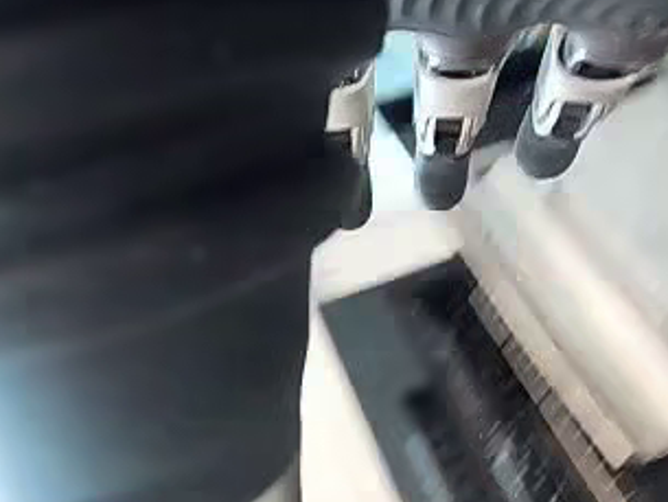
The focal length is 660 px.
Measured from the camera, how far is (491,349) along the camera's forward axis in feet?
2.652

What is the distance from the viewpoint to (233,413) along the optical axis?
2.70 inches

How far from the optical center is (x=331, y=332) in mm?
840

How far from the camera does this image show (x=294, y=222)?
6.5cm

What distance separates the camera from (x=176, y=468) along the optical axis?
0.222 ft

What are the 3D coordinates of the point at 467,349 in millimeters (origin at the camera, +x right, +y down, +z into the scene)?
(161, 121, 811)

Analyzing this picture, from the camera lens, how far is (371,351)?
819mm

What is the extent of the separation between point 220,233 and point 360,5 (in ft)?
0.086

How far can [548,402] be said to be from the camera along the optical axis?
2.499 feet

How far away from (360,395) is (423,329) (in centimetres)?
11.8

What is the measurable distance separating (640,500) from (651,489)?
17mm

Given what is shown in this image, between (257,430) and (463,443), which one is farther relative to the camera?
(463,443)

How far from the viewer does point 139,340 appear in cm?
6.1

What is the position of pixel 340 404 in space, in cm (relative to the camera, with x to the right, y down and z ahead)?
(0.7, 18.3, 78.0)

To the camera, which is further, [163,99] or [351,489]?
[351,489]

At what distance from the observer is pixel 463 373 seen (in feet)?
2.594

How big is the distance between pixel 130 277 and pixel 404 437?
0.729 meters

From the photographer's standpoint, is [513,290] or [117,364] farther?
[513,290]

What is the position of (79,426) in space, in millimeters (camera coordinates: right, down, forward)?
(-25, 17, 63)
